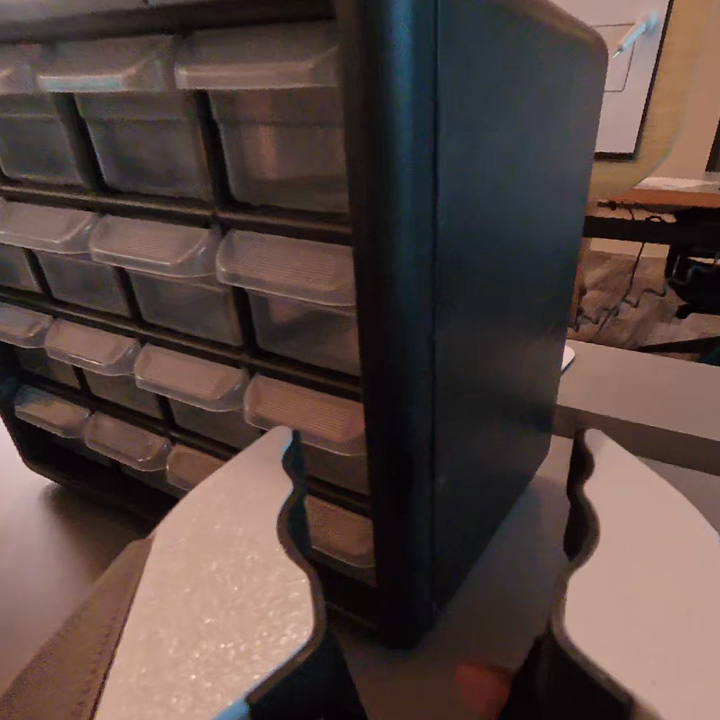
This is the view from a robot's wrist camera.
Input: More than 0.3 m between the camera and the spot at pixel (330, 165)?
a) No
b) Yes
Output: a
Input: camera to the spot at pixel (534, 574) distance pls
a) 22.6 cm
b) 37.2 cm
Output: a
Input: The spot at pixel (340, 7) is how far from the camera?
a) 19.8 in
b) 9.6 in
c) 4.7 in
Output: c
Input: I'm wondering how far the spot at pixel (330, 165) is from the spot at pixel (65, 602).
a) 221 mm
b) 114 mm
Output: a
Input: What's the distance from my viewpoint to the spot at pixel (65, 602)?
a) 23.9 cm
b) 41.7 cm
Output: a
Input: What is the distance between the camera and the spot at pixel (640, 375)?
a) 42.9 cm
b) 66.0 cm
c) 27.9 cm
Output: a
